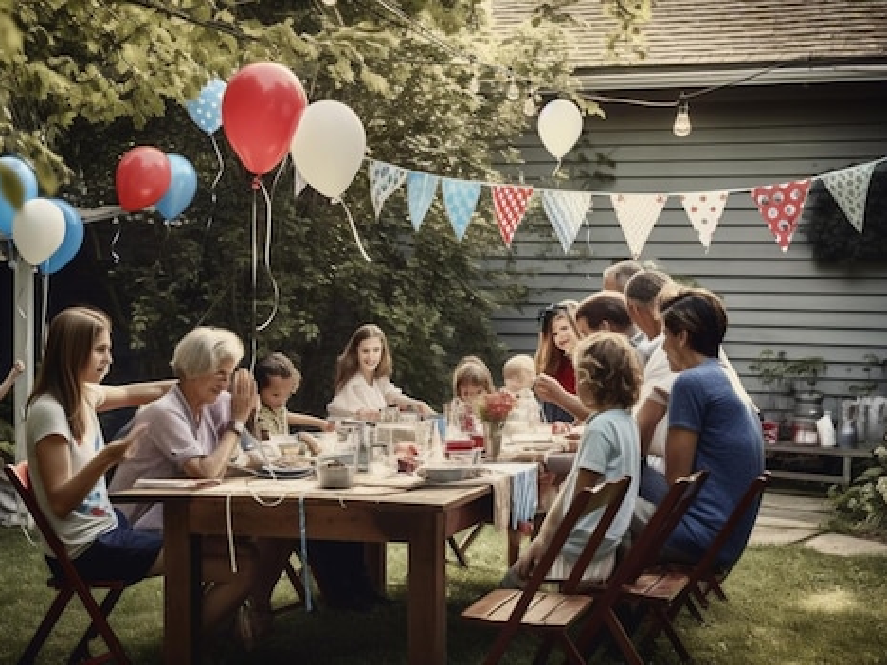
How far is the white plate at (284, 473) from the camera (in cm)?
497.3
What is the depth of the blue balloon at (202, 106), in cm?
693.8
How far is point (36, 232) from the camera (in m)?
6.594
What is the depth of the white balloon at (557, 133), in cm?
817.2
